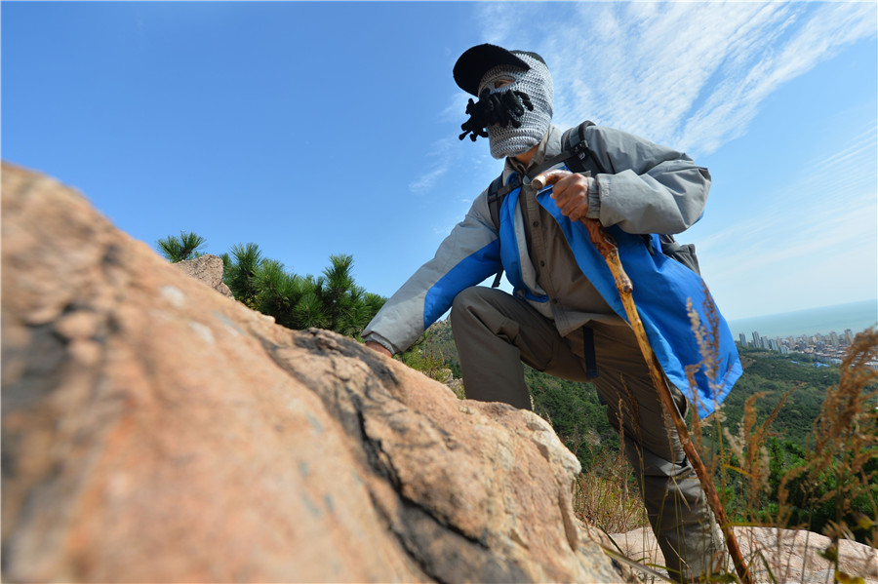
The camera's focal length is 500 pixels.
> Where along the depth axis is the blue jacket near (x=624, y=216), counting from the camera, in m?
Roughly 0.999 m from the viewpoint.
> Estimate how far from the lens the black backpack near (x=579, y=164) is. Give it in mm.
Approximately 1180 mm.
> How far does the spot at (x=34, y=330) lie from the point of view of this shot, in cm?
38.2 cm, roughly.
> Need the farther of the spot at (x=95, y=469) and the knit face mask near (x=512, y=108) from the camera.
The knit face mask near (x=512, y=108) is deeper.
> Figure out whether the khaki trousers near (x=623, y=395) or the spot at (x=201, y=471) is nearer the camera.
Going with the spot at (x=201, y=471).
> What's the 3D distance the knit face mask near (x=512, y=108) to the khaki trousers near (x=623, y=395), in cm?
Best guess: 74.9 cm.
